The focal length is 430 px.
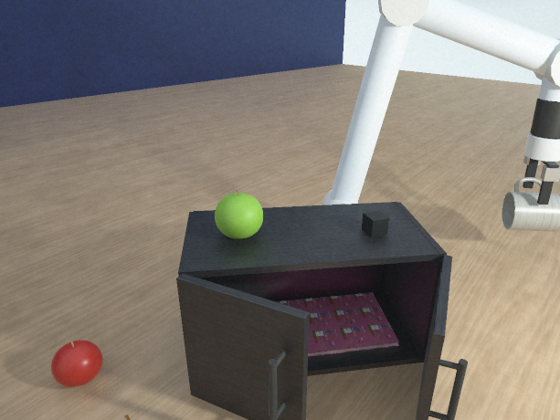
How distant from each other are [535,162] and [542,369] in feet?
1.522

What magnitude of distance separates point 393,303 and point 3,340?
2.477 feet

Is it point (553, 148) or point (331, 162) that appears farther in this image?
point (331, 162)

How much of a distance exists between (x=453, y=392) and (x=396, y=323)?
0.963 ft

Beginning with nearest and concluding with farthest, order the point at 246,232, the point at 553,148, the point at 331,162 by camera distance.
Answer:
the point at 246,232, the point at 553,148, the point at 331,162

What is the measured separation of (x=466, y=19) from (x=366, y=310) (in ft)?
1.962

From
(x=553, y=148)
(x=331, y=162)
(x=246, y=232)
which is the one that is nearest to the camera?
(x=246, y=232)

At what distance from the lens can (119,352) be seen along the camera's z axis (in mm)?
808

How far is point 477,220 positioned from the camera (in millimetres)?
1298

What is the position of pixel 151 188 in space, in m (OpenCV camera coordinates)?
(-0.443, -0.074, 1.540)

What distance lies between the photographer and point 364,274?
3.016 ft

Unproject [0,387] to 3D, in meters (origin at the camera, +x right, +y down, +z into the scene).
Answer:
(-0.454, 0.290, 0.742)

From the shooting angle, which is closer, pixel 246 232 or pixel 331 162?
pixel 246 232

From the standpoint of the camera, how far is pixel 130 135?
2173 mm

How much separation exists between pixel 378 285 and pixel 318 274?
0.143 metres

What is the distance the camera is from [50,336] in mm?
853

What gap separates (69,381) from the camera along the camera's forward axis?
0.707 meters

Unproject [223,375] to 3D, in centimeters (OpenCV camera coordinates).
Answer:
(-8.4, 24.8, 65.1)

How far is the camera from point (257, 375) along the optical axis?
0.615 m

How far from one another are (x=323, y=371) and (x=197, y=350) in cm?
22.8

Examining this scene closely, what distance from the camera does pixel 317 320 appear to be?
845 millimetres

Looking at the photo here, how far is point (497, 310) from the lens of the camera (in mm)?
892

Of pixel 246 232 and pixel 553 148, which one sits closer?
pixel 246 232
